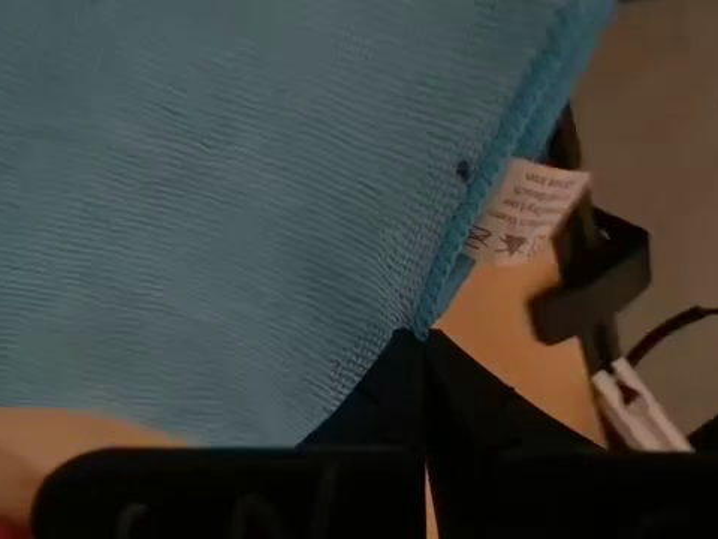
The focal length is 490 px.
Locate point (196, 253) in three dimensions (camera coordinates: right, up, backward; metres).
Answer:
(-0.044, 0.004, -0.133)

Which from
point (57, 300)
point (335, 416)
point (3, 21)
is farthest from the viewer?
point (57, 300)

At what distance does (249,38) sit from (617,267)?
157 mm

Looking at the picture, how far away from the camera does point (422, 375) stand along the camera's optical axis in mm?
82

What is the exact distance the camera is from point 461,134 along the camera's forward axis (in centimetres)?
11.3

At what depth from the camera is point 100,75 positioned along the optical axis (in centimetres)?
11.4

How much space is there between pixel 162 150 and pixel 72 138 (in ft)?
0.067

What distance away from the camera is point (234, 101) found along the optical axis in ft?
0.389

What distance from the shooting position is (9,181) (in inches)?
4.74

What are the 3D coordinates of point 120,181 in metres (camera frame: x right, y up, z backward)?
(-0.060, 0.022, -0.124)

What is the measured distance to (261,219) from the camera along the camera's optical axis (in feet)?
0.421

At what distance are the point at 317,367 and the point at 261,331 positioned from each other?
1.9 cm

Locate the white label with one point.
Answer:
(528,210)

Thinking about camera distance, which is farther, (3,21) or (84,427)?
(84,427)

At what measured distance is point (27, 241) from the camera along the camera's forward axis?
0.412ft

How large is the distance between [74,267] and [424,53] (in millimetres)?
104

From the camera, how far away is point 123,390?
0.472 ft
